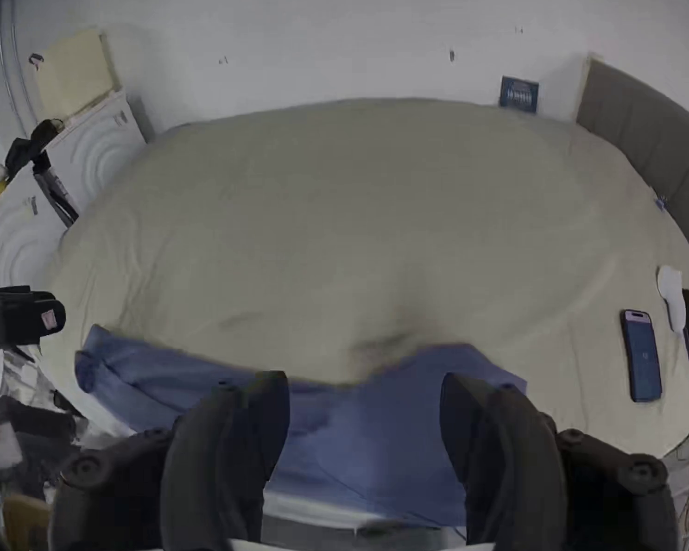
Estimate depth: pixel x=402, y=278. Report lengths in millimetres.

About 349 millimetres

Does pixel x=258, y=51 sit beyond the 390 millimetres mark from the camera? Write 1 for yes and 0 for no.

1

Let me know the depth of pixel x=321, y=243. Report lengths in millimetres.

About 404 millimetres

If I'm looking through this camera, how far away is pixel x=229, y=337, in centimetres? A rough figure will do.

About 32 centimetres

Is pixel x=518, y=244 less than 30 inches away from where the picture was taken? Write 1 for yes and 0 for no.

1

